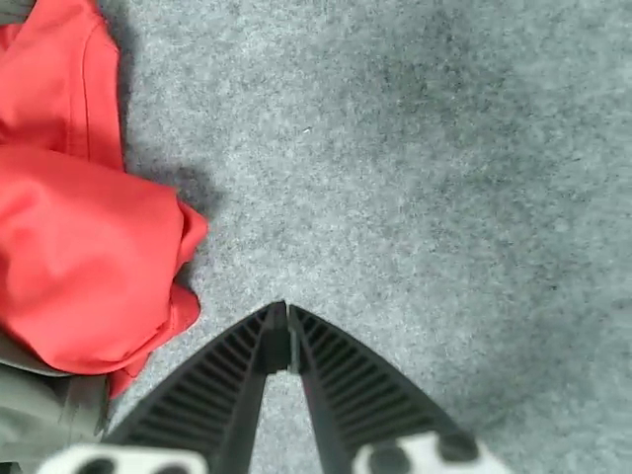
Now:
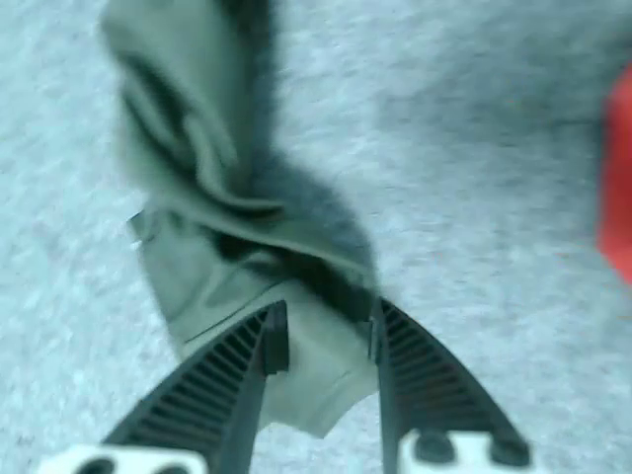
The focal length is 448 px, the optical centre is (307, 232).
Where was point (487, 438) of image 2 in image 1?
on the gripper
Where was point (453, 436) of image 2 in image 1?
on the gripper
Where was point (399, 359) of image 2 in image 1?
on the gripper
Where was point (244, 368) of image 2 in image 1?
on the gripper
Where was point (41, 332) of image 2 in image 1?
out of view
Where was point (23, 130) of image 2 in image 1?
out of view
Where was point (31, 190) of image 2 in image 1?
out of view
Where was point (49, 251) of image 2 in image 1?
out of view
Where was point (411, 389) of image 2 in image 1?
on the gripper
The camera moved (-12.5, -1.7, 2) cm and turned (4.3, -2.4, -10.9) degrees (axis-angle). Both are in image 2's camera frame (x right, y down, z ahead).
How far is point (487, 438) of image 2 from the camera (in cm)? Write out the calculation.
Same point in image 1: it moves with the camera, so can't triangulate
Depth ≈ 7.8 cm
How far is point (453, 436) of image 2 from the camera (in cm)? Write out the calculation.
Same point in image 1: it moves with the camera, so can't triangulate
Depth ≈ 7.8 cm
